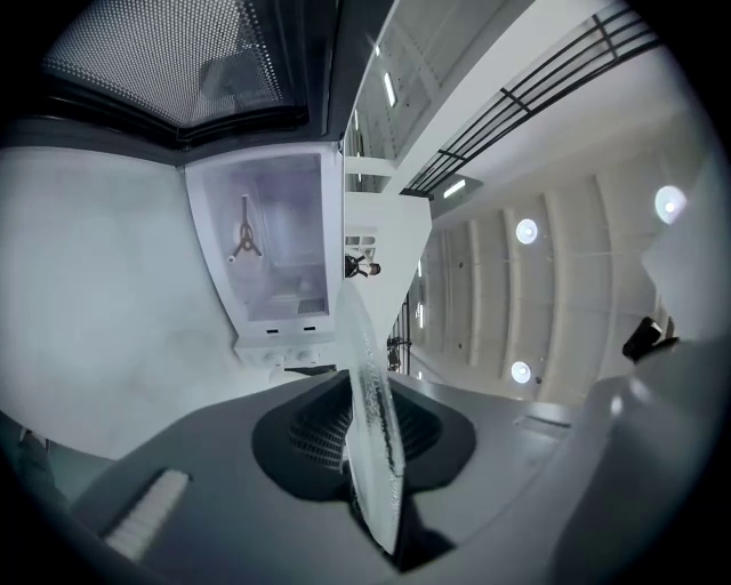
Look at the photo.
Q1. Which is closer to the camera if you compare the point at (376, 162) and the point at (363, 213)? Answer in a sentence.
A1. Pretty sure it's the point at (376, 162).

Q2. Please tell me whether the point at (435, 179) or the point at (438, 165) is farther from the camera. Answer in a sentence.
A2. The point at (435, 179) is more distant.

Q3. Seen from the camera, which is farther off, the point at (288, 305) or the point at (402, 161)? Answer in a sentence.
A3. The point at (402, 161) is the farther one.

